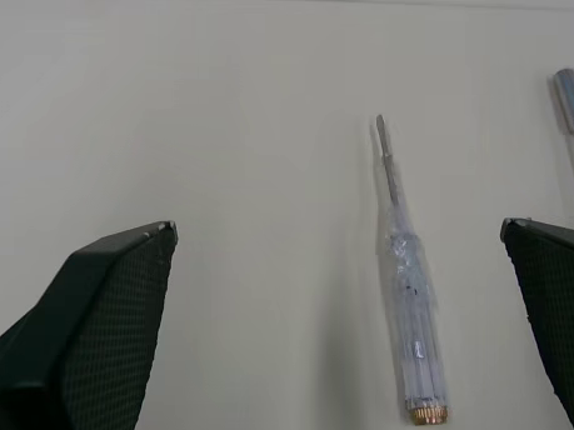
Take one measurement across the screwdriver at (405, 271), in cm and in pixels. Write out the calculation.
Physical size ~ 13.4 cm
Edges: (378, 117), (432, 424)
Size in pixels = sqrt((432 - 378)**2 + (424 - 117)**2) = 312 px
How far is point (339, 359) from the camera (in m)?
0.183
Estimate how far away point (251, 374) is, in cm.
18.1
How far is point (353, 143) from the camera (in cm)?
23.0
